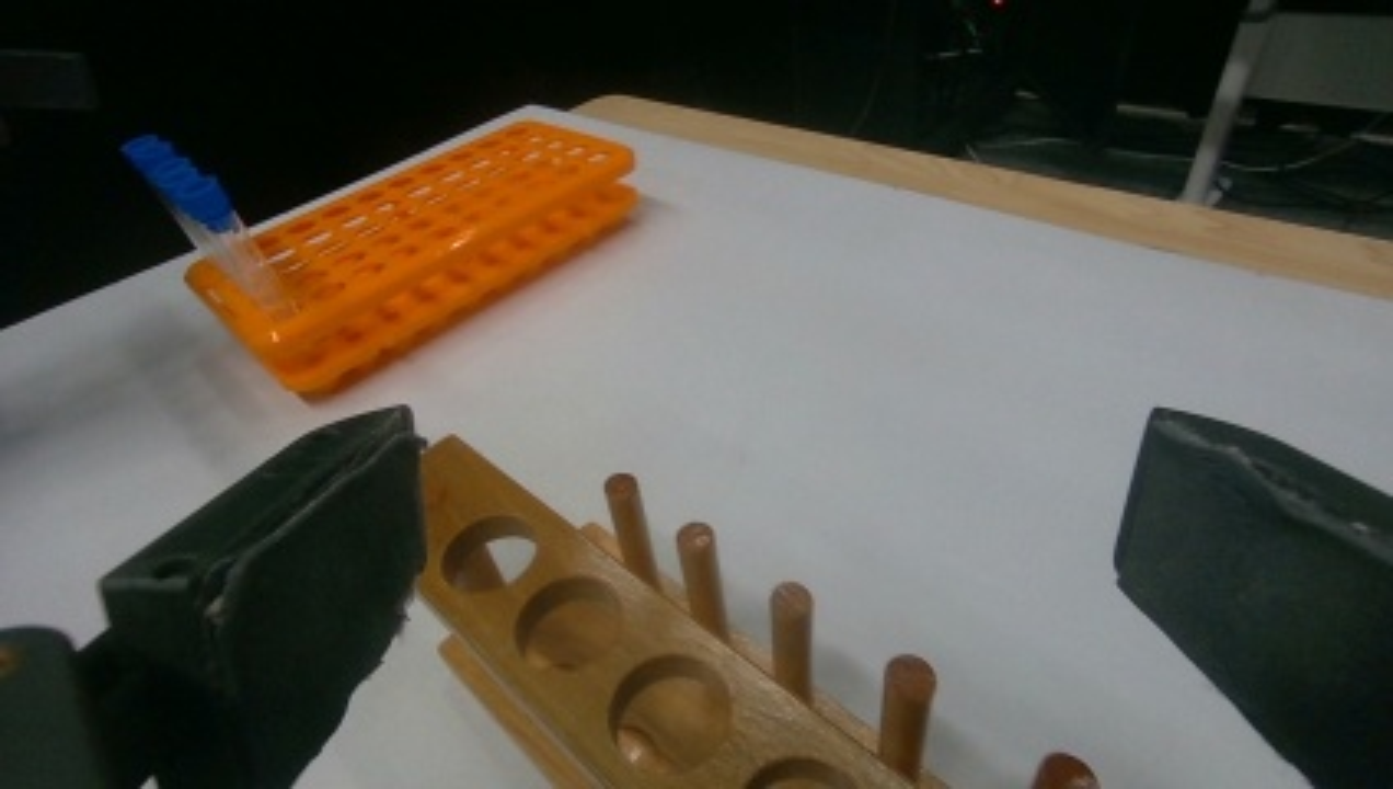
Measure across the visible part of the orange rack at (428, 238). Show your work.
Real span: about 24.0 cm
Edges: (240, 339), (631, 152)
Span in the image = sqrt((631 - 240)^2 + (339 - 152)^2) = 433 px
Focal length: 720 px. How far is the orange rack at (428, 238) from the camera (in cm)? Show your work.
Depth = focal length * real span / span in the image = 720 * 24.0 / 433 = 39.9 cm
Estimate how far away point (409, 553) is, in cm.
8.1
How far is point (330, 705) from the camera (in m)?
0.068
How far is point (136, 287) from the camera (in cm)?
49.7
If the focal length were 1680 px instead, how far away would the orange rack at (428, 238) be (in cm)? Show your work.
Depth = focal length * real span / span in the image = 1680 * 24.0 / 433 = 93.1 cm
